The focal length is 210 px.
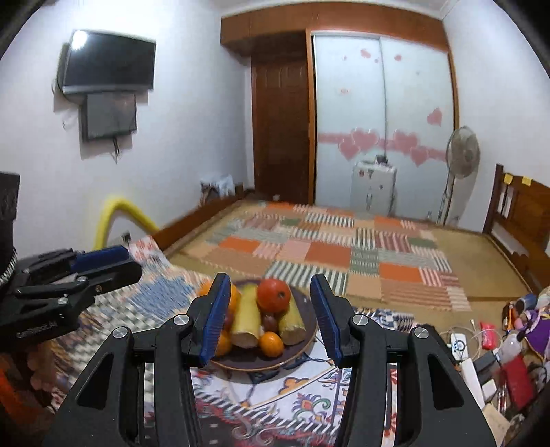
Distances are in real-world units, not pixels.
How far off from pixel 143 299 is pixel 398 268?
0.84 meters

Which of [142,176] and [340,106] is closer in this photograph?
[142,176]

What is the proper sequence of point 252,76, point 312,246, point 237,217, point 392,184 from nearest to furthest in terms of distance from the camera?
point 312,246, point 237,217, point 392,184, point 252,76

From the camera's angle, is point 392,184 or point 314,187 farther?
point 314,187

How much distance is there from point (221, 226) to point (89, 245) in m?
0.87

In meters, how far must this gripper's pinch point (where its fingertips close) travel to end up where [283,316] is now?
0.17

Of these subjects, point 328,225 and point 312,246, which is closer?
point 312,246

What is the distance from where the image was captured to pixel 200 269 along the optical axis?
772 mm

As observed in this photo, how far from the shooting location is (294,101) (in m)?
2.34

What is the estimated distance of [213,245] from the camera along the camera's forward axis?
0.95 metres

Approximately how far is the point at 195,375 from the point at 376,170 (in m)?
1.72

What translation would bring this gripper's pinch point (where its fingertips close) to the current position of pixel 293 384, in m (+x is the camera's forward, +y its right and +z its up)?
(0.084, 0.029, -0.158)

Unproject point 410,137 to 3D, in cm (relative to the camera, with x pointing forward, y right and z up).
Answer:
(154.8, 134.4, 85.8)

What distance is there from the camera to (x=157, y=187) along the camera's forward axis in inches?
58.48

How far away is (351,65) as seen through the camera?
4.882 feet

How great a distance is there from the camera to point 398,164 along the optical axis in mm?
1699

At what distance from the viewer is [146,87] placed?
105.8 centimetres

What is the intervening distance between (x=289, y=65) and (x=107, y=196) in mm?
2544

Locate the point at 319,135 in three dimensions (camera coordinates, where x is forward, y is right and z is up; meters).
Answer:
(1.915, 0.503, 0.913)

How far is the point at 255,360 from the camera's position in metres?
0.23

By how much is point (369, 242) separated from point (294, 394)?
0.86 meters

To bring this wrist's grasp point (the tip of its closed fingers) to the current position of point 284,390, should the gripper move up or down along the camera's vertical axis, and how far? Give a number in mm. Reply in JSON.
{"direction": "down", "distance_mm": 162}

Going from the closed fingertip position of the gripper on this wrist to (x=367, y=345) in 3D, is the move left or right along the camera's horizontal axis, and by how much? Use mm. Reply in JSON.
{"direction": "right", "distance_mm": 34}

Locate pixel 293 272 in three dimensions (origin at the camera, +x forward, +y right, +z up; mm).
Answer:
(746, 88, -158)

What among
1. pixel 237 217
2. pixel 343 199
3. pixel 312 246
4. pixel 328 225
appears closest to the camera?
pixel 312 246

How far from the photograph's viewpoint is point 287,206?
1403mm

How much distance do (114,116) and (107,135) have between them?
132 mm
